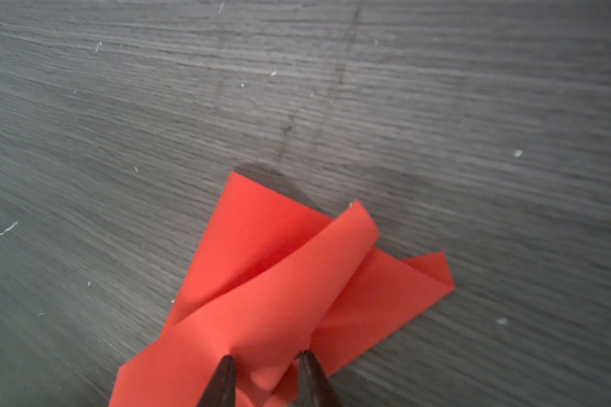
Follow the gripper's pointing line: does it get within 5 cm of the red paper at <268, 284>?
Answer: yes
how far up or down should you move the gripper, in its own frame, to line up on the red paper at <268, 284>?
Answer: up: 2.7 cm
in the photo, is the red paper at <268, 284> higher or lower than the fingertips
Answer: higher
